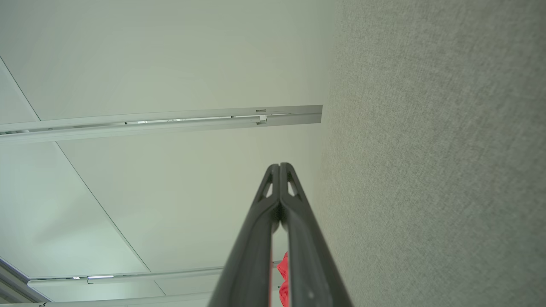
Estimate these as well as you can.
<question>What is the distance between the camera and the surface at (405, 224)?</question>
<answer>7.3 in</answer>
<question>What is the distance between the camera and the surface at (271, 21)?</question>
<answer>23.6 in</answer>
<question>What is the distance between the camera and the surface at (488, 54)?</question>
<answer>4.3 in</answer>
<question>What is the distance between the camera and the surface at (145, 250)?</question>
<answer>41.8 in</answer>
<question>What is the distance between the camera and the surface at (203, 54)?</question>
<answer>25.0 in</answer>
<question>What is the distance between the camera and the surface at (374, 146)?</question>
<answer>8.9 in</answer>
